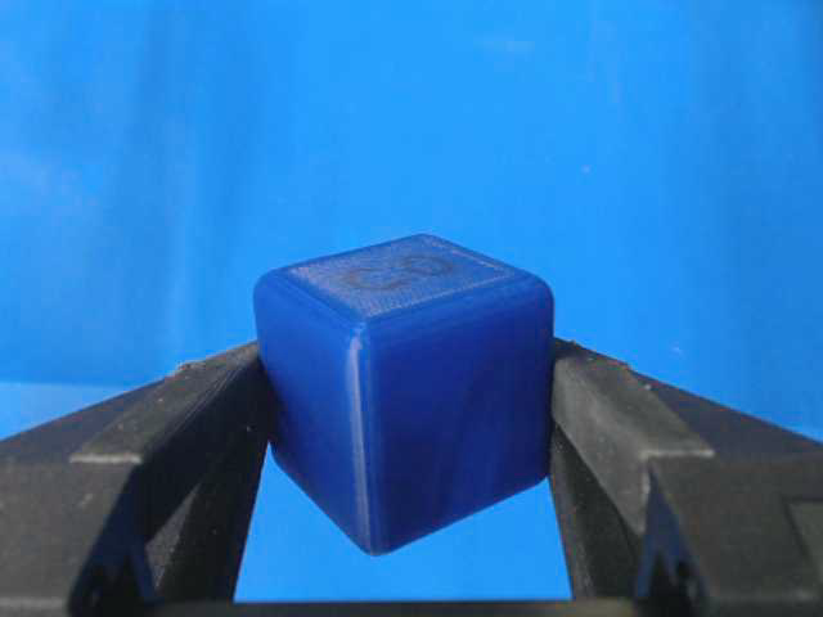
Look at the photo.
Is the width of the block above 2 centimetres?
yes
